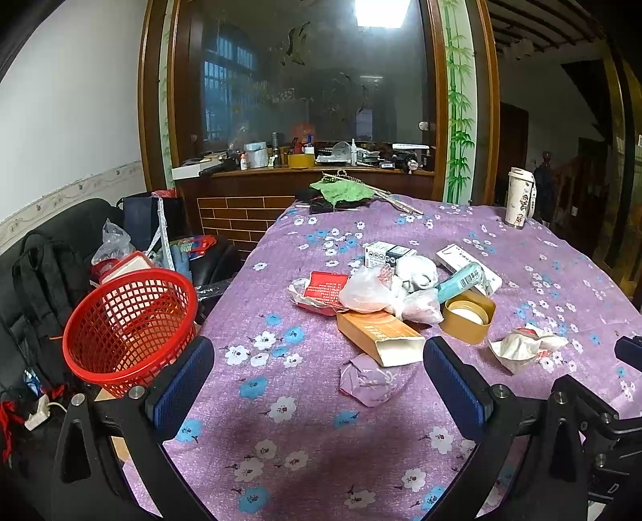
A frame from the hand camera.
Which is farther away in this picture, the crumpled purple wrapper @ [369, 381] or the red packet @ [323, 285]?
A: the red packet B: the crumpled purple wrapper
-> A
What distance is the table @ [281, 421] from the camera at?
A: 0.082 m B: 0.173 m
-> B
Pixel [240, 263] and the orange carton @ [379, 336]: which is further from the camera?
A: pixel [240, 263] B: the orange carton @ [379, 336]
-> A
